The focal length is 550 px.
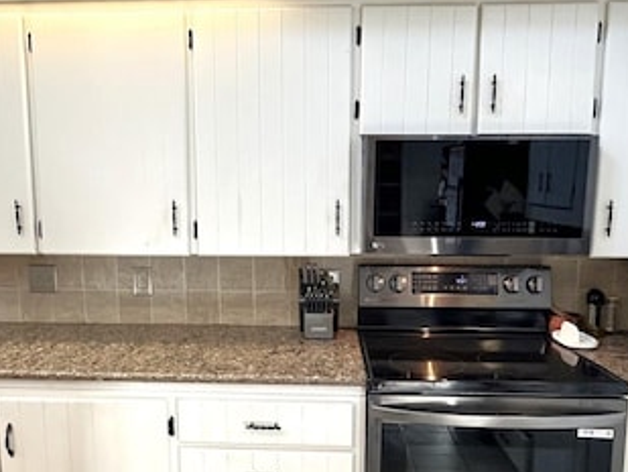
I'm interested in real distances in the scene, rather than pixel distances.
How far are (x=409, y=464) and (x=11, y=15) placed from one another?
2.06m

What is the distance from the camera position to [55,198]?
204 centimetres

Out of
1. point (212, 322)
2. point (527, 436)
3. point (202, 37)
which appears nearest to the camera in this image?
point (527, 436)

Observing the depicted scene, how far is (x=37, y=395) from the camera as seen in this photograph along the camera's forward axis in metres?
1.75

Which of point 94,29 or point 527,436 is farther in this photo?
point 94,29

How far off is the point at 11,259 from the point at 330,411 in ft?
5.19

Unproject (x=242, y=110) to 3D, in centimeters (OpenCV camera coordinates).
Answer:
(-26, -44, 199)

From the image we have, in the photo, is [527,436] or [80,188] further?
[80,188]

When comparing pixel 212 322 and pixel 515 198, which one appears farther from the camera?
pixel 212 322

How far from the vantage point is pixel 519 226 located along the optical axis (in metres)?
1.93

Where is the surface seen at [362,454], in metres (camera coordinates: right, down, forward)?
(0.15, 0.70, 1.72)

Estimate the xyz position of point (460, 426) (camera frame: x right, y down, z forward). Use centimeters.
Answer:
(44, 58, 165)

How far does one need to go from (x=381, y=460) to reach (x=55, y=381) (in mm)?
1081

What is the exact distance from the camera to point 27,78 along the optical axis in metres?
2.00

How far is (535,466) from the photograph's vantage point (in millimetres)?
1684

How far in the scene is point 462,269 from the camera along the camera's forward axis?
85.7 inches

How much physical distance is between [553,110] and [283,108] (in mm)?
946

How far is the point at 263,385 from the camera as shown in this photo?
5.67ft

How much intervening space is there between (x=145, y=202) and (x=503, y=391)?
1.39 meters

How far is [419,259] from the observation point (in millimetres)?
2193

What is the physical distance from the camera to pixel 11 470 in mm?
1760

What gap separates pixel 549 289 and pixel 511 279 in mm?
157

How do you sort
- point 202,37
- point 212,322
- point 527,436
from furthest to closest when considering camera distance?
point 212,322, point 202,37, point 527,436
